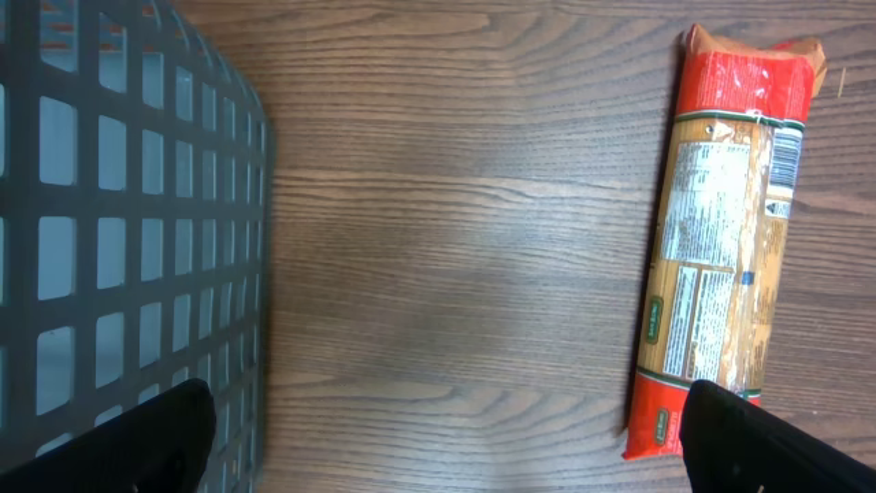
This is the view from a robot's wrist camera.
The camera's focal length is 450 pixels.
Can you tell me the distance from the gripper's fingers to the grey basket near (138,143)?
The grey basket is located 18.2 centimetres from the end effector's fingertips.
